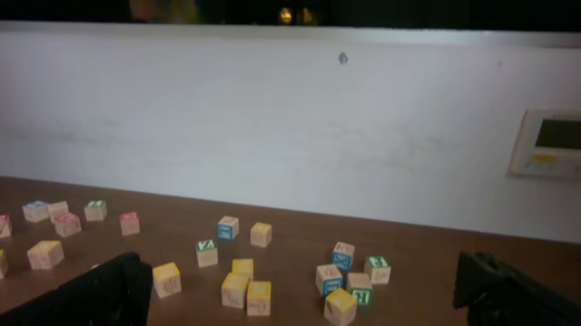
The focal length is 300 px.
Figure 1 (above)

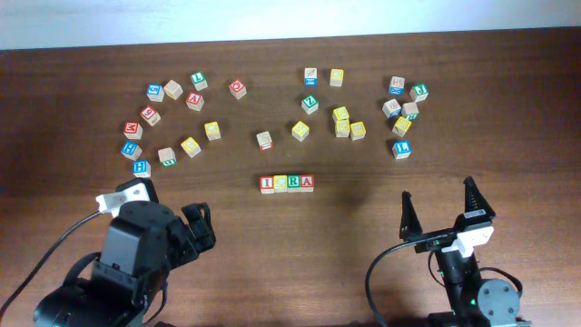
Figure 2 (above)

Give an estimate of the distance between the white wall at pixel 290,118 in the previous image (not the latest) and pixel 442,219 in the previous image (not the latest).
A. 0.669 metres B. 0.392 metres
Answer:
B
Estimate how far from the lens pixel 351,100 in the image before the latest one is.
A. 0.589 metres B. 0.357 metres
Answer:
A
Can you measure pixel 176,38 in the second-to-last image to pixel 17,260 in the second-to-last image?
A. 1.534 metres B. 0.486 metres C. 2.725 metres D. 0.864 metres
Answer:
B
